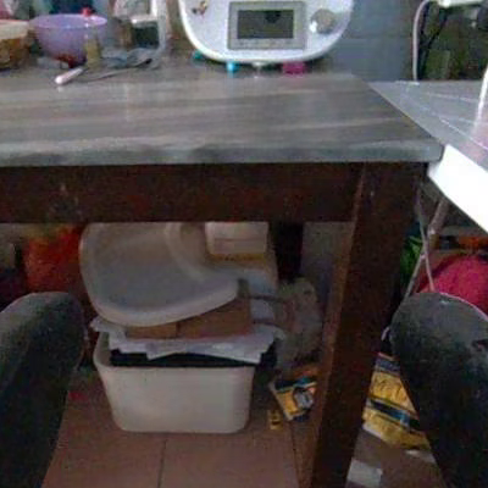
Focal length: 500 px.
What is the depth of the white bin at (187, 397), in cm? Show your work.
Real span: about 30.2 cm
Endpoints: (102, 379), (248, 411)
Apparent span = sqrt((248 - 102)^2 + (411 - 379)^2) = 149 px
Depth = focal length * real span / apparent span = 500 * 30.2 / 149 = 101.3 cm
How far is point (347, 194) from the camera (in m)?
0.514
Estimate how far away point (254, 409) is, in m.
1.094
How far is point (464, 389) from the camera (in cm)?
7.5
